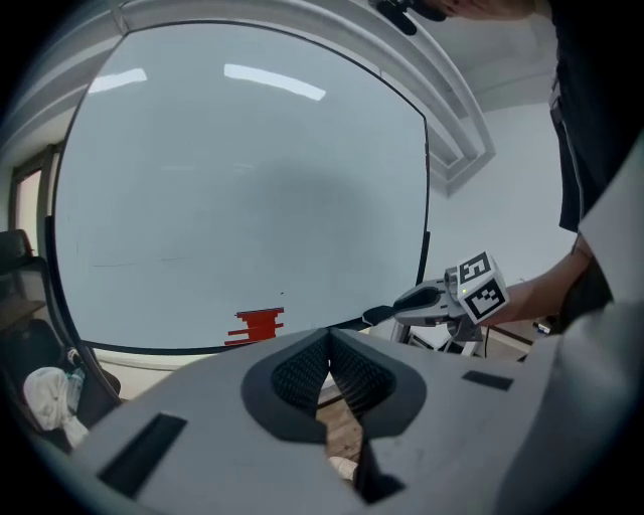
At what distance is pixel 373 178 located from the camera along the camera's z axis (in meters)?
0.411

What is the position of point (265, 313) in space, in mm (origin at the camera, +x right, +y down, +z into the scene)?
(-137, 134, 327)

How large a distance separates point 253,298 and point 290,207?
0.213 metres

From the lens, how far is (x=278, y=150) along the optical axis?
277 millimetres

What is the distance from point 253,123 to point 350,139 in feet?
0.822

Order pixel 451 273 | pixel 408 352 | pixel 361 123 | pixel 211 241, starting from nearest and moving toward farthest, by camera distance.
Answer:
1. pixel 408 352
2. pixel 451 273
3. pixel 211 241
4. pixel 361 123

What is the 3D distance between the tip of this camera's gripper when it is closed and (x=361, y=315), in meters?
0.422

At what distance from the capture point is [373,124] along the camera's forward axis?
1.244 ft

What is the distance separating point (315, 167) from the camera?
1.060 ft

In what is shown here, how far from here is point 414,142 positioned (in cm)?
48.8

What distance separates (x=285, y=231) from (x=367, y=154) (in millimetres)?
330

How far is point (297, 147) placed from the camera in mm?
294

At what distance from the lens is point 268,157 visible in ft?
0.889

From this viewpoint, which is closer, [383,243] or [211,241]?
[211,241]

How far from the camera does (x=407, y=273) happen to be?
579mm

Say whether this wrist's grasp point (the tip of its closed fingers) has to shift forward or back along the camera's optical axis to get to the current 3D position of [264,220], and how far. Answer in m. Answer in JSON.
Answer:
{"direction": "forward", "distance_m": 0.183}

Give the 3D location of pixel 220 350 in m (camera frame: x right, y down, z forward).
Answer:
(-0.246, 0.226, 0.285)

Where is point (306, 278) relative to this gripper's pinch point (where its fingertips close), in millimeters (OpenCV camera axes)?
(-51, 1, 252)

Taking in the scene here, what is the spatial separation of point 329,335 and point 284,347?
3.6cm

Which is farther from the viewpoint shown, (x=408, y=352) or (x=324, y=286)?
(x=324, y=286)

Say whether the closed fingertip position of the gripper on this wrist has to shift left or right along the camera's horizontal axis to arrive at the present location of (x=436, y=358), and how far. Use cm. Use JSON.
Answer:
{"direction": "right", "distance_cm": 4.4}

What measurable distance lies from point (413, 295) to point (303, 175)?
1.154ft

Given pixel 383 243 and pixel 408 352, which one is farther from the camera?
pixel 383 243

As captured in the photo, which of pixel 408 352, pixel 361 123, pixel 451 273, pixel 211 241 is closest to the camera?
pixel 408 352

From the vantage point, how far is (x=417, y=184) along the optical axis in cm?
52.7

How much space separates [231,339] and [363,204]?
0.484 meters

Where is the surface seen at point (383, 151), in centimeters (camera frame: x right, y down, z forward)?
(19.1, -33.6, 41.5)
